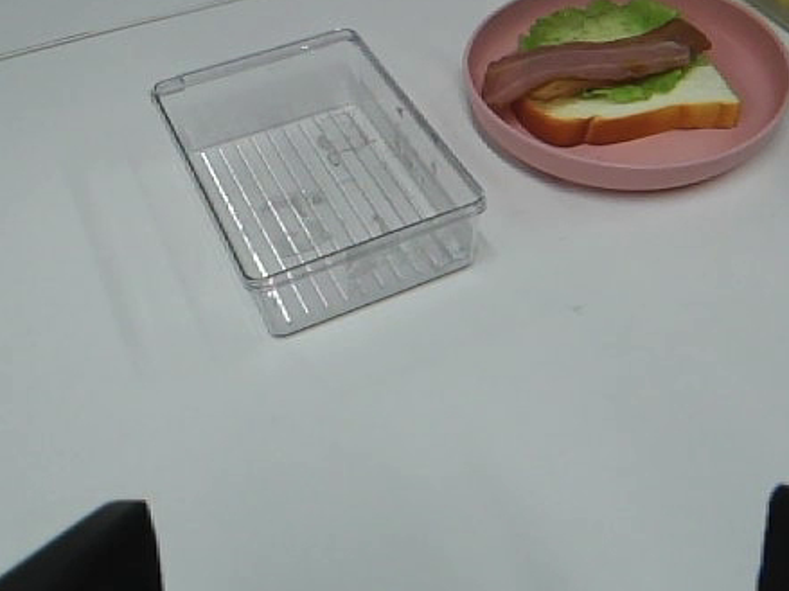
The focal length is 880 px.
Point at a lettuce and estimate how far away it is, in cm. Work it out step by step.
Position in the image: (604, 20)
Opposite edges: (530, 28), (678, 11)
Span in the image = √((678 − 530)² + (28 − 11)²) = 149 px
Real span ≈ 10.1 cm
Depth = focal length × real span / span in the image = 880 × 10.1 / 149 = 59.7 cm
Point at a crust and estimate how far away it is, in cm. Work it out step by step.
Position in the image: (680, 117)
Opposite edges: (521, 122), (733, 126)
Span in the image = √((733 − 521)² + (126 − 122)²) = 212 px
Real span ≈ 13.5 cm
Depth = focal length × real span / span in the image = 880 × 13.5 / 212 = 56.0 cm
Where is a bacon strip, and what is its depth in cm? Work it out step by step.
Position in the image: (604, 63)
Opposite edges: (482, 86), (707, 38)
Span in the image = √((707 − 482)² + (86 − 38)²) = 230 px
Real span ≈ 15.1 cm
Depth = focal length × real span / span in the image = 880 × 15.1 / 230 = 57.8 cm
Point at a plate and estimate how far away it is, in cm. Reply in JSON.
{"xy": [752, 56], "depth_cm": 59.5}
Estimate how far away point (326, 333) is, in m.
0.468
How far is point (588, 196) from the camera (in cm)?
53.6
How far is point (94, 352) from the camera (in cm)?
46.2
